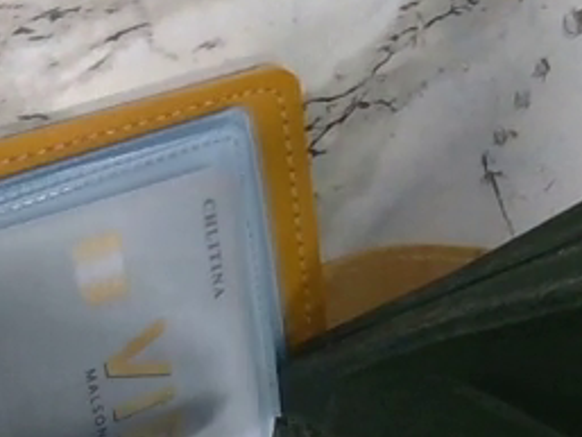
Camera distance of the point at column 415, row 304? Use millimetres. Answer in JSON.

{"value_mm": 157}

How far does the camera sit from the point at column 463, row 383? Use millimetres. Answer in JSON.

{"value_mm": 149}

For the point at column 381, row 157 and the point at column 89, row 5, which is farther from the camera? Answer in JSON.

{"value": "point at column 381, row 157"}

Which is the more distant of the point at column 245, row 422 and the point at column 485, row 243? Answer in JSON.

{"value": "point at column 485, row 243"}

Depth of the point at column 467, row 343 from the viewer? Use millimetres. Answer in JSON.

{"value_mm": 145}

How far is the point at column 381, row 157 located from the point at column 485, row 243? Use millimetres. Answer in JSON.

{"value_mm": 38}

